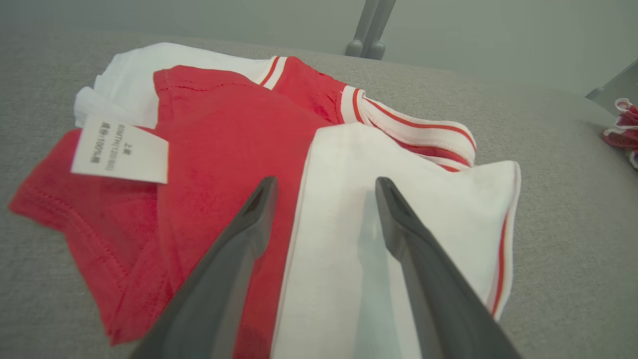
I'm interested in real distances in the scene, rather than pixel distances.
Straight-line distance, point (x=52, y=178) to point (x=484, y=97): 39.8 cm.
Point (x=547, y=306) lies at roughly 15.1 cm from the camera.
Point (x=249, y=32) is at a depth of 53.3 cm.
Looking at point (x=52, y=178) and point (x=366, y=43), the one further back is point (x=366, y=43).
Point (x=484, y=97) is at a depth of 30.3 cm.
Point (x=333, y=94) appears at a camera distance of 21.3 cm.
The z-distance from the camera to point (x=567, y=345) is 14.0 cm.
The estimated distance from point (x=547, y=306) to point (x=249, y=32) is 62.7 cm.
